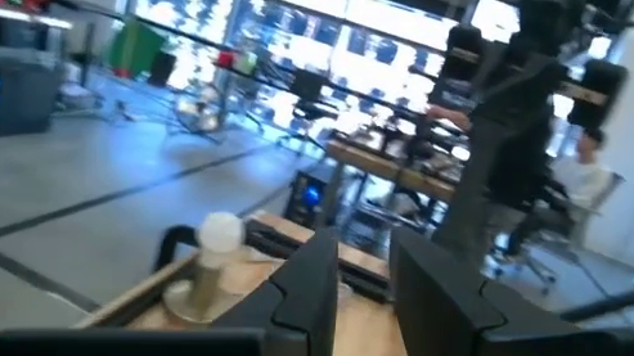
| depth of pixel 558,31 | 0.4m |
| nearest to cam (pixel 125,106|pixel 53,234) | pixel 53,234 |
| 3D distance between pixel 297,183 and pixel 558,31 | 2.5m |
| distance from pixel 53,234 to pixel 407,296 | 2.6m |
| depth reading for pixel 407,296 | 0.1m |
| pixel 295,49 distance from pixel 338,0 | 0.7m |
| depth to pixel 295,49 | 4.8m |
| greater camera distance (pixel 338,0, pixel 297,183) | pixel 338,0 |
